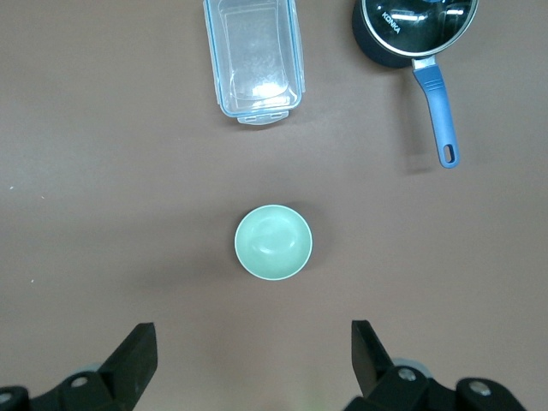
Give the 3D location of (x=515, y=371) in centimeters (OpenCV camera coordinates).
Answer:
(47.7, 32.9, 65.6)

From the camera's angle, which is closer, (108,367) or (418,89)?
(108,367)

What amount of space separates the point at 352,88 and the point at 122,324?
625mm

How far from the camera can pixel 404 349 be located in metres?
0.65

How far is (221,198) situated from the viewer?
613 mm

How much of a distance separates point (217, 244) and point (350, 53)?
0.42 metres

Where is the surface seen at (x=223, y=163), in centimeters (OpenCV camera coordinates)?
(-9.6, -7.9, 60.3)

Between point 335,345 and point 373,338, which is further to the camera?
point 335,345

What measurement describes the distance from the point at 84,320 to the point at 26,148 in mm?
344

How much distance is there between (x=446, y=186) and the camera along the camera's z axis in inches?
23.72

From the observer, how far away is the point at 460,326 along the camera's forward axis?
25.34 inches

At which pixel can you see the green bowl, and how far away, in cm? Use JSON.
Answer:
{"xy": [274, 242], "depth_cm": 61.8}

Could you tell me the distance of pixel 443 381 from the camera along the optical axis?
2.170 feet

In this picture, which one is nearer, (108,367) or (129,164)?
(108,367)

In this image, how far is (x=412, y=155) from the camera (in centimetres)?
59.5

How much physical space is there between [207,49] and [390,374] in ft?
1.94

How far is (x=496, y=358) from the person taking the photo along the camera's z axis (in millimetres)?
653

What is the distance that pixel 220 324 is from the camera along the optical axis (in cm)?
64.9
